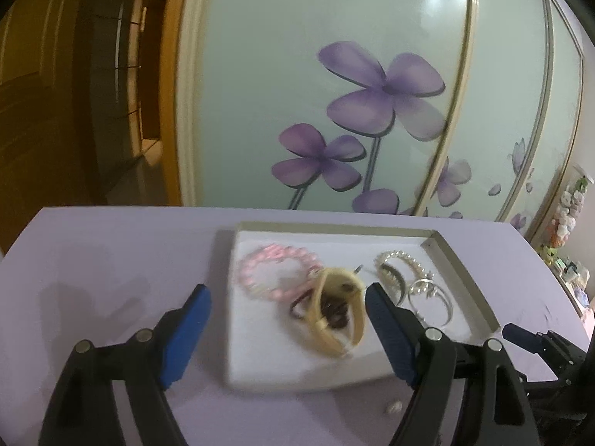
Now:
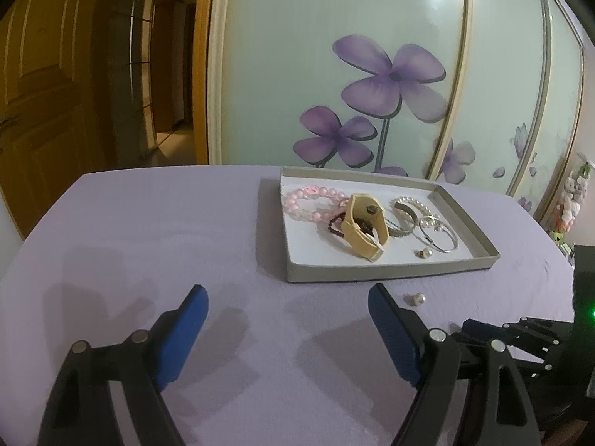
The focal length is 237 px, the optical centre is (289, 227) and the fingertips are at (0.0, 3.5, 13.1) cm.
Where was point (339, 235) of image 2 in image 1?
[302, 323]
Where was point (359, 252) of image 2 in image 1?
[324, 348]
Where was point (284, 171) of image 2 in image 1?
[243, 224]
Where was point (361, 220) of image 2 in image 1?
[333, 299]
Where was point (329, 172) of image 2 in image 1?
[300, 224]
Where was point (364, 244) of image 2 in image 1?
[330, 347]
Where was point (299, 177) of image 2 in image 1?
[262, 231]
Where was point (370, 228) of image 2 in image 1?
[343, 311]
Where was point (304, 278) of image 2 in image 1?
[250, 389]
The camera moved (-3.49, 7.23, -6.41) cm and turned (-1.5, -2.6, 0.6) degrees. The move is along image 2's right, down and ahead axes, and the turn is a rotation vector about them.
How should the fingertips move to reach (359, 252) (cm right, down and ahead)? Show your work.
Same point in image 1: (324, 348)
Lens distortion: too large to triangulate
Depth: about 24.1 cm
Right of the camera: about 7.3 cm
Down from the camera: about 2.7 cm
From the fingertips = (right, down, depth) - fingertips = (7.3, 2.7, 24.1) - (0.0, 3.5, 13.1) = (7.3, -0.8, 11.0) cm
Would closing now pinch that exact spot? no
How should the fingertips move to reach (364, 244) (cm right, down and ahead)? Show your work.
Same point in image 1: (330, 347)
Lens distortion: too large to triangulate
Depth: about 23.3 cm
Right of the camera: about 7.7 cm
Down from the camera: about 1.7 cm
From the fingertips = (right, down, depth) - fingertips = (7.7, 1.7, 23.3) - (0.0, 3.5, 13.1) = (7.7, -1.8, 10.2) cm
Would closing now pinch that exact spot? no
